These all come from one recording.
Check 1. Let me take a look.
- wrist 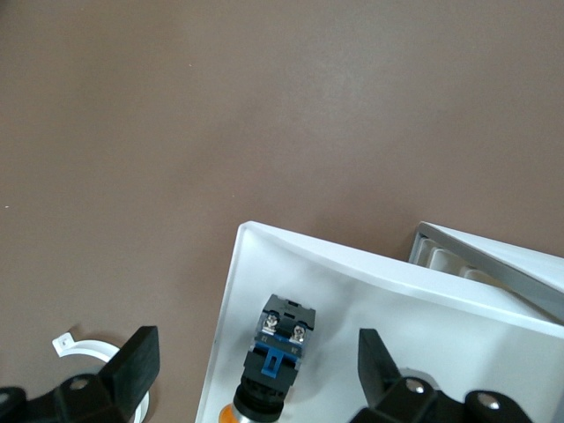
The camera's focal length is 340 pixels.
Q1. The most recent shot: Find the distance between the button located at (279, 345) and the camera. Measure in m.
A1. 0.182 meters

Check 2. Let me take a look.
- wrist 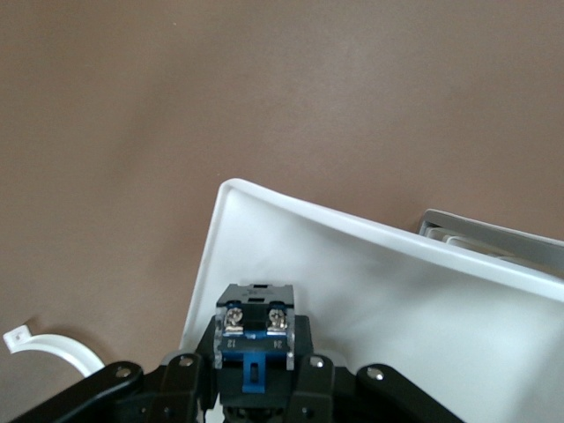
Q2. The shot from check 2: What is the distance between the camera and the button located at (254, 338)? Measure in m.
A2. 0.132 meters

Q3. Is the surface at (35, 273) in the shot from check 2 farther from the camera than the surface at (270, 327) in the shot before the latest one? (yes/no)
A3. yes

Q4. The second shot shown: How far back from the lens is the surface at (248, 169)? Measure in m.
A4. 0.375 meters

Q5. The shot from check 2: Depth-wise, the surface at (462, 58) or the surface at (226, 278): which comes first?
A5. the surface at (226, 278)

